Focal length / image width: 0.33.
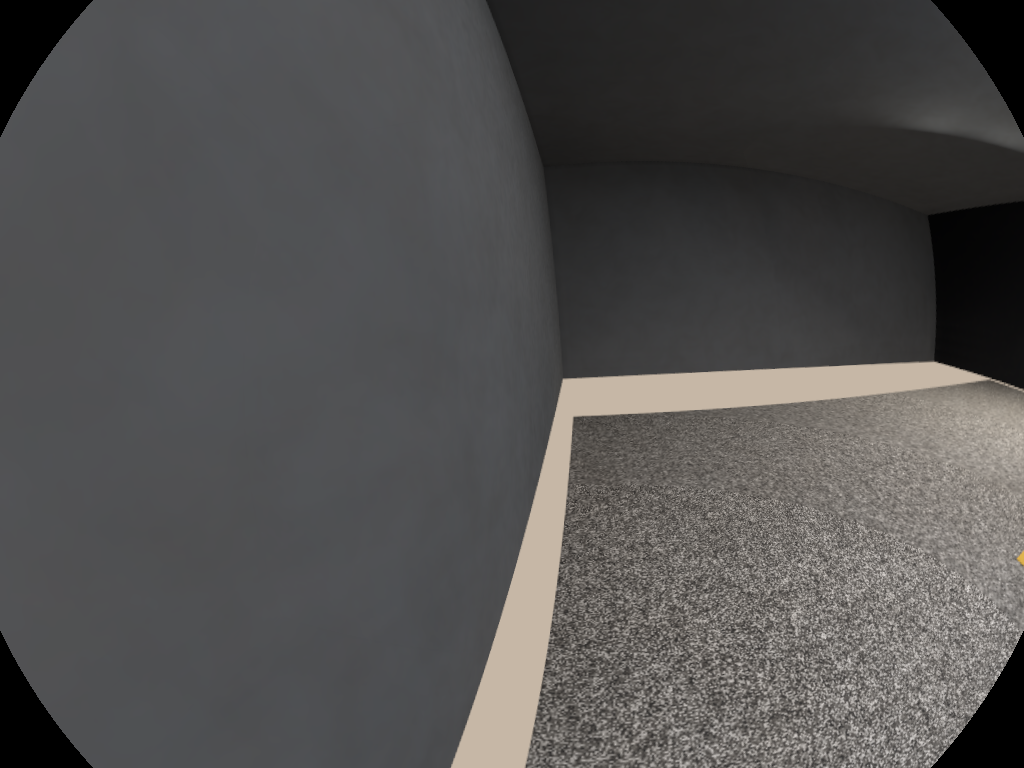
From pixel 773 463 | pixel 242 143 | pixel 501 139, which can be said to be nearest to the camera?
pixel 242 143

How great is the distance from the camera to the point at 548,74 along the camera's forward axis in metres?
2.322

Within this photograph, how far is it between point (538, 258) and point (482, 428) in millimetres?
2289

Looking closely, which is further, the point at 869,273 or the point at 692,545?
the point at 869,273

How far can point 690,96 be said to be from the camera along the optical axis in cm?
243.6

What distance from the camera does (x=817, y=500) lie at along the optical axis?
54.25 inches

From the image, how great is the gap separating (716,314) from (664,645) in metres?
5.149

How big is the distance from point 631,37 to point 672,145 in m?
2.509

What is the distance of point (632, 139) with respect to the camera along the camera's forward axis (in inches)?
145.16

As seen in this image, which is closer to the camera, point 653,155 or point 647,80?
point 647,80

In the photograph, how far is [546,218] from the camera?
14.226ft

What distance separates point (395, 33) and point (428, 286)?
25.84 inches

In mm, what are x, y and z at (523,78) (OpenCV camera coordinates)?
(111, -2953, 2383)

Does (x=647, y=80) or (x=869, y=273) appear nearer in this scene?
(x=647, y=80)

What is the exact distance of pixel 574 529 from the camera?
167.8 centimetres

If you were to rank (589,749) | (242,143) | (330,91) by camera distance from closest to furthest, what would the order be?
(242,143)
(330,91)
(589,749)

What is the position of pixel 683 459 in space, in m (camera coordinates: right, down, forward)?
(1.263, 0.556, 2.267)

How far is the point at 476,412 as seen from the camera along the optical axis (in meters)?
1.024

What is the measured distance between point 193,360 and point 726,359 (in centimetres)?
600.7

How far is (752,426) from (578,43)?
3752mm

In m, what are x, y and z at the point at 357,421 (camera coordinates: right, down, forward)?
(-0.226, 0.055, 0.465)

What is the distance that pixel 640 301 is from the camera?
4.952 m

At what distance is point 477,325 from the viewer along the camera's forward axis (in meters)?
1.073
